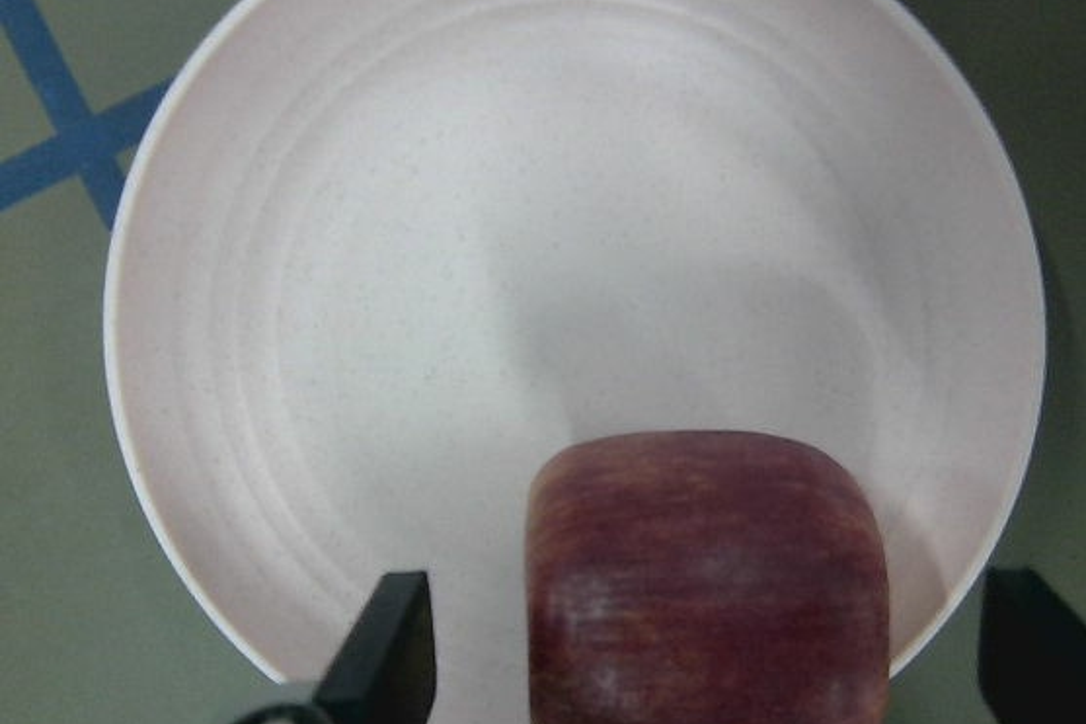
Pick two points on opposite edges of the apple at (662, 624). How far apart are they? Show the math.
True span ~ 6.3 cm
Edge pixels: (529, 624), (888, 624)
Span in the image = 888 - 529 = 359 px
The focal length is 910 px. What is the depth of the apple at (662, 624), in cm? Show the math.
Distance = focal length * true span / span in the image = 910 * 6.3 / 359 = 16.0 cm
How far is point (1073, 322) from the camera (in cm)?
21.4
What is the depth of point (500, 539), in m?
0.22
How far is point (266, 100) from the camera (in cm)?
19.1
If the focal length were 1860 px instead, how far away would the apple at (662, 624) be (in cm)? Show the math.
Distance = focal length * true span / span in the image = 1860 * 6.3 / 359 = 32.6 cm
